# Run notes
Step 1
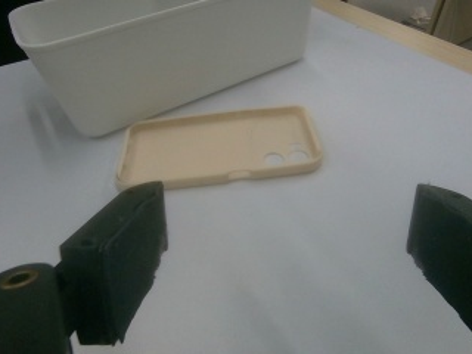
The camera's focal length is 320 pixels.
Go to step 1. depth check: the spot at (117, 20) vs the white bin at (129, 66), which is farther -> The spot at (117, 20)
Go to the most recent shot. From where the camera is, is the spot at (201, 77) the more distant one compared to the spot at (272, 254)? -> Yes
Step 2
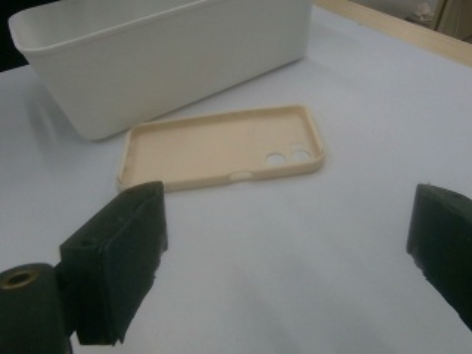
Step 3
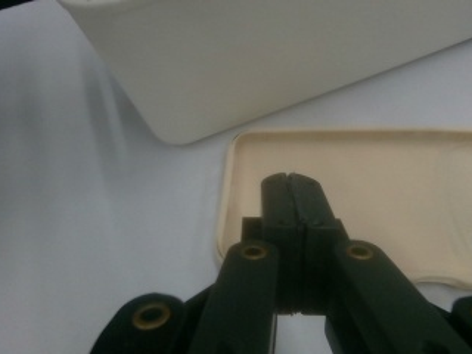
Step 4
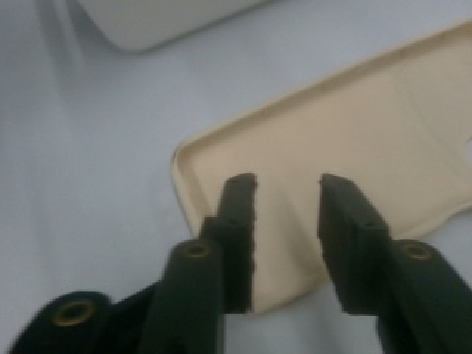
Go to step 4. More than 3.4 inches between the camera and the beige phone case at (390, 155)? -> Yes
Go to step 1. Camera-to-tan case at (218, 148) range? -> 11.2 inches
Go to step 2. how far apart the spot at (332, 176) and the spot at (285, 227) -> 2.4 inches
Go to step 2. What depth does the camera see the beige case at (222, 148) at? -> 11.1 inches
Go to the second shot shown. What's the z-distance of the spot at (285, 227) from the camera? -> 8.7 inches
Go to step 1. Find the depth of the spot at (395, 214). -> 8.8 inches
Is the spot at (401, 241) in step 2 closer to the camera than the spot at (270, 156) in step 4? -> No
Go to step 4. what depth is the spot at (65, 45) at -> 7.8 inches
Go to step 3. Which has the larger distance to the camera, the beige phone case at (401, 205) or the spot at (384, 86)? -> The spot at (384, 86)
